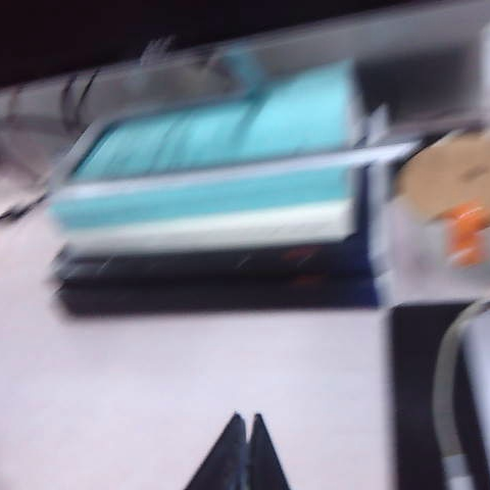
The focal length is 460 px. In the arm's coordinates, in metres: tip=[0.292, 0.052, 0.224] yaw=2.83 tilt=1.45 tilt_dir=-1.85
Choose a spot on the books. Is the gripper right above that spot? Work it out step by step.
Books: at (207, 189)
Going straight down, the gripper lands: below the image
Gap right in the image ≈ -0.088 m
Gap up in the image ≈ 0.257 m
Image right, in the arm's axes = (cos(yaw), sin(yaw)) = (cos(2.83), sin(2.83)) = (-0.952, 0.307)
Image up, in the arm's axes = (-sin(yaw), cos(yaw)) = (-0.307, -0.952)
Move = gap right × image right + gap up × image up = -0.088 × (-0.952, 0.307) + 0.257 × (-0.307, -0.952) = (0.005, -0.272) m
Target = tip + move = (0.292, 0.052) + (0.005, -0.272) = (0.297, -0.220) m
Length of the move = √(0.005² + (-0.272)²) = 0.272 m
Lined up (within 0.02 m)? 0.272 ≥ 0.02, so no
